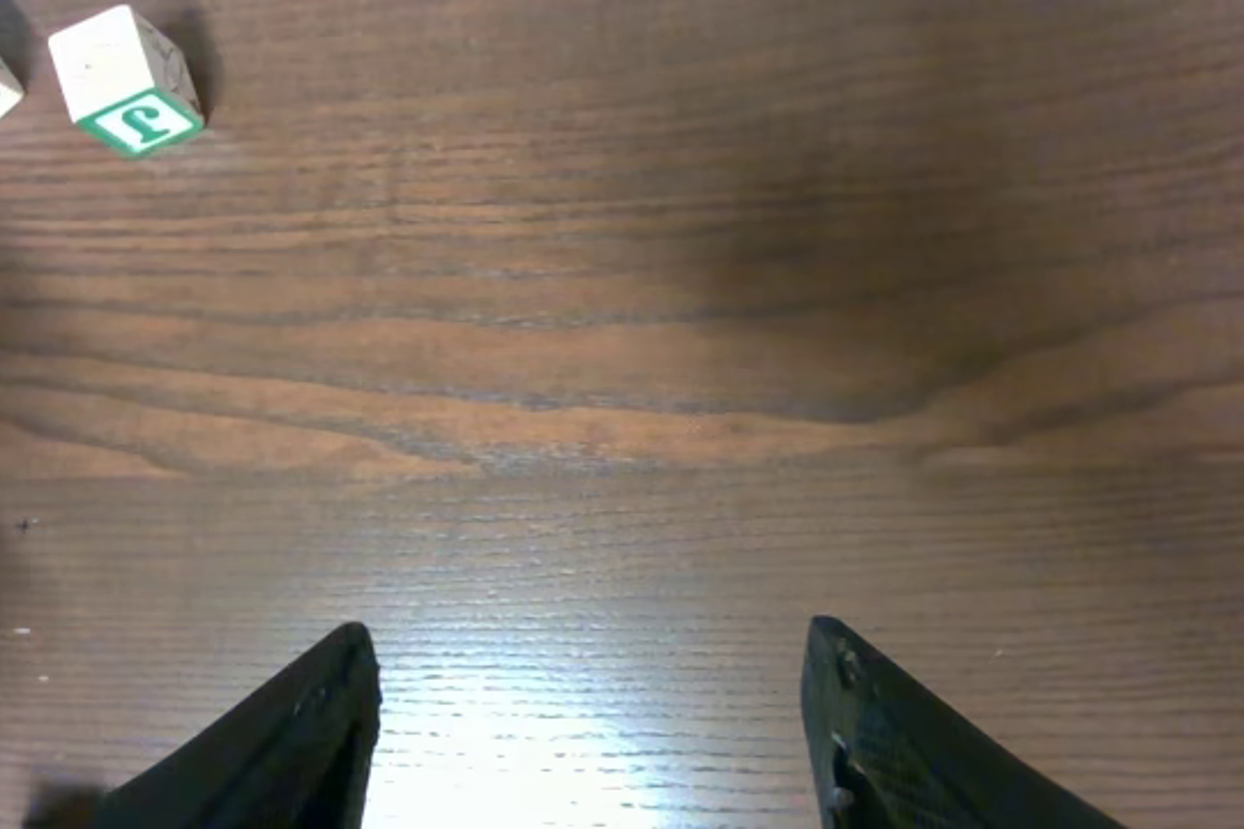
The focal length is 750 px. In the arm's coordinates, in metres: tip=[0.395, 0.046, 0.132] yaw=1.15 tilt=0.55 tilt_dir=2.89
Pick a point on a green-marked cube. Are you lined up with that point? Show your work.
Green-marked cube: at (118, 65)
Going straight down, the gripper lands at: (624, 574)
Offset right in the picture ~ -0.157 m
Offset up in the picture ~ 0.158 m
Picture right, in the arm's axes = (cos(yaw), sin(yaw)) = (cos(1.15), sin(1.15)) = (0.408, 0.913)
Picture up, in the arm's axes = (-sin(yaw), cos(yaw)) = (-0.913, 0.408)
Move = offset right * picture right + offset up * picture up = -0.157 * (0.408, 0.913) + 0.158 * (-0.913, 0.408) = (-0.208, -0.079) m
New position = tip + move = (0.395, 0.046) + (-0.208, -0.079) = (0.187, -0.033) m
Distance to move = sqrt((-0.208)**2 + (-0.079)**2) = 0.222 m
Lined up (within 0.02 m)? 0.222 >= 0.02, so no
